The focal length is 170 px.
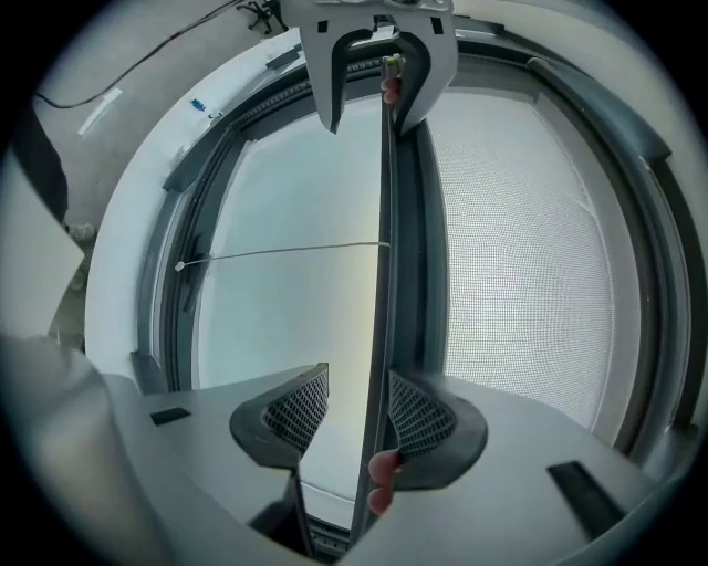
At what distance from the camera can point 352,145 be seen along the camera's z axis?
0.232 m

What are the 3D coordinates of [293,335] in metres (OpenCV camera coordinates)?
(-0.082, 0.068, 0.203)

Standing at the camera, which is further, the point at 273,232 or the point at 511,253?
the point at 273,232

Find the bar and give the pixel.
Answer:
(384, 278)

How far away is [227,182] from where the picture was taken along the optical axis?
0.328m

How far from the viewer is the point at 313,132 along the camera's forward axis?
0.286 meters

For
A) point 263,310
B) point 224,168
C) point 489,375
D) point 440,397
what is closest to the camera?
point 440,397

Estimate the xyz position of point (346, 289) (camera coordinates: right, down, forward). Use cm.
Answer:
(-1.2, 0.7, 19.7)

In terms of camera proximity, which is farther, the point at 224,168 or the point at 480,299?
the point at 224,168

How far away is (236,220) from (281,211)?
0.451 feet

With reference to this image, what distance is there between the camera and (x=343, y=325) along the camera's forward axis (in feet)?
0.618

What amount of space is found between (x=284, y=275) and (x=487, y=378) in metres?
0.286

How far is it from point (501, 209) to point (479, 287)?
10.8 cm

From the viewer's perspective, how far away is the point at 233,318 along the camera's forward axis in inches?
9.40

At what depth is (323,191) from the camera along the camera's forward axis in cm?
23.3

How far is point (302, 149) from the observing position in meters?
0.278

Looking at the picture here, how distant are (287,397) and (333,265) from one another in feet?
0.530

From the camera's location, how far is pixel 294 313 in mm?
209
